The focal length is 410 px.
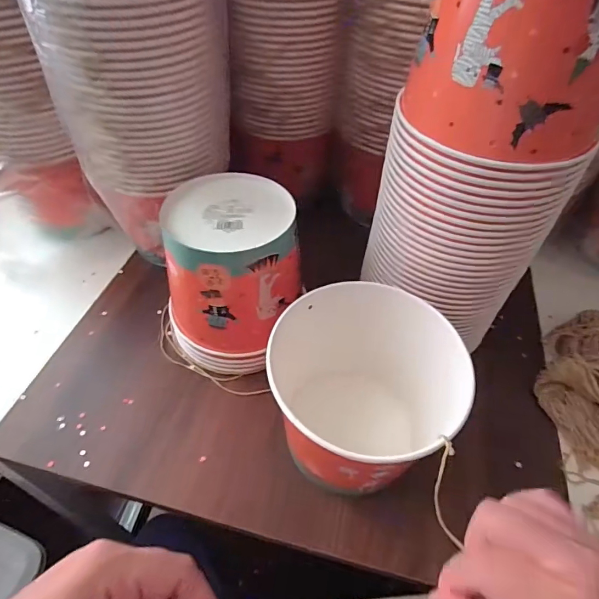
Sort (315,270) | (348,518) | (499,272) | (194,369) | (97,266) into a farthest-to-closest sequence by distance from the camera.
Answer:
(315,270) → (97,266) → (194,369) → (499,272) → (348,518)

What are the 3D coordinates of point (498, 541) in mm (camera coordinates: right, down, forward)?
(99, 121, 207)

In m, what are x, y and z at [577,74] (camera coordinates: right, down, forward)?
(0.173, -0.140, 0.258)

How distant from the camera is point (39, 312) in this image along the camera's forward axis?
617mm

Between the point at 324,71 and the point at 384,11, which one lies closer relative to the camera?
the point at 384,11

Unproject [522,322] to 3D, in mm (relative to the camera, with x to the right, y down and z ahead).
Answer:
(288, 29, 535)

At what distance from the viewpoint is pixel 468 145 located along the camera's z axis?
0.30m

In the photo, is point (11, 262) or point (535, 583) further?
point (11, 262)

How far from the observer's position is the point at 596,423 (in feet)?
1.42

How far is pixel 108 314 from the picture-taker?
1.741ft

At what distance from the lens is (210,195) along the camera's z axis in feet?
1.40

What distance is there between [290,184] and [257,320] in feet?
1.05

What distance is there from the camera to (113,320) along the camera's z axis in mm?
522

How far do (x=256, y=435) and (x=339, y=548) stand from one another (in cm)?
12.9

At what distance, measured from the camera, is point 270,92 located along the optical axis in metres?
0.53

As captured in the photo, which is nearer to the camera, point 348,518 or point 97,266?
point 348,518

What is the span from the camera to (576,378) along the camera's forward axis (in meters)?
0.45

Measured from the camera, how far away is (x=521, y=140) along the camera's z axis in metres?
0.29

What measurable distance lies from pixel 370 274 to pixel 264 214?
15.1cm

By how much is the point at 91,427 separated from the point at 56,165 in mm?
316

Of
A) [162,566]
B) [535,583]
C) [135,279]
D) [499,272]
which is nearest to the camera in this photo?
[535,583]

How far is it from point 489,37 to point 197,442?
16.24 inches

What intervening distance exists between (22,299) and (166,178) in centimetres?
30.7
